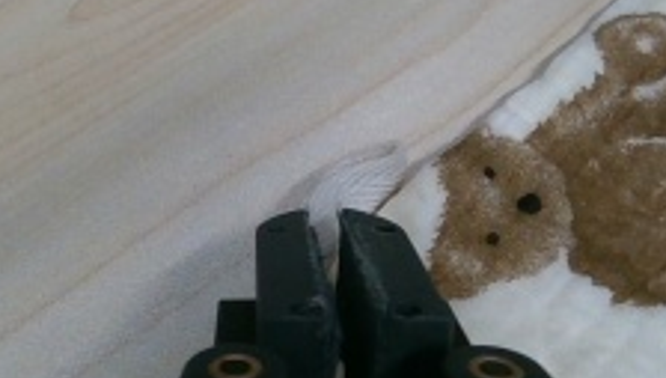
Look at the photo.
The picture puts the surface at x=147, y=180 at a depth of 12.0 centimetres.
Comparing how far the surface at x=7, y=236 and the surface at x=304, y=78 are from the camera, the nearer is the surface at x=7, y=236.
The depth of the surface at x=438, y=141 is 13.2 centimetres.
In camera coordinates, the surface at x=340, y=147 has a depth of 12.9 centimetres.
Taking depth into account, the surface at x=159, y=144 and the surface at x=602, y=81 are 9.3 centimetres apart.
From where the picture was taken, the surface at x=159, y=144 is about 12.4 centimetres away.
